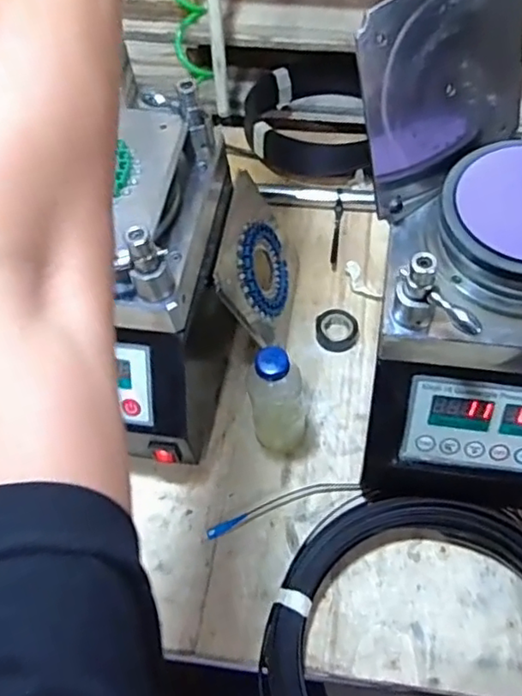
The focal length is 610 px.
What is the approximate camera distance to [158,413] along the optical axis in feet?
1.949

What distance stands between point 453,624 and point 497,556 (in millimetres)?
81

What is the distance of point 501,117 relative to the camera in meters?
0.558

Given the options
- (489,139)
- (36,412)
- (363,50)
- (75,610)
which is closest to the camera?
(75,610)

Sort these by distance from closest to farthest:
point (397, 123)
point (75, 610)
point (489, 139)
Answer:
point (75, 610)
point (397, 123)
point (489, 139)

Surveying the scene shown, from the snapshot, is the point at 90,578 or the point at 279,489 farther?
the point at 279,489

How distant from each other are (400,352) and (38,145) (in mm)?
370

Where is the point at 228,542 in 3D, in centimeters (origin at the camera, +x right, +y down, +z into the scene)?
(-3.5, 21.0, 64.5)

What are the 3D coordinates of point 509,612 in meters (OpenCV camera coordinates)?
(0.250, 0.266, 0.588)

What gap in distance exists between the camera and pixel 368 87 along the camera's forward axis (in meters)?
0.453

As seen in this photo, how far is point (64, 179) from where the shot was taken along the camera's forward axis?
0.233 metres

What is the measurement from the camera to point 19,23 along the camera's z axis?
0.238 m

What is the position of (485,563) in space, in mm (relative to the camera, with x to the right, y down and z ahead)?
(234, 225, 613)

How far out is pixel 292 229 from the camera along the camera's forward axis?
33.08 inches

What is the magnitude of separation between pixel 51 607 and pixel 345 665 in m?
0.505

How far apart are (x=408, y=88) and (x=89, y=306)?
1.173ft

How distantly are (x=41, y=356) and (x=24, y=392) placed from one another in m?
0.014

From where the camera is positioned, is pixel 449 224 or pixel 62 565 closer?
pixel 62 565

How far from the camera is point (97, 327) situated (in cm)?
22.6

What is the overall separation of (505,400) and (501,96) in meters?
0.269

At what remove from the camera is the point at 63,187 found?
231 mm

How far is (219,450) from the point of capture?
0.702m
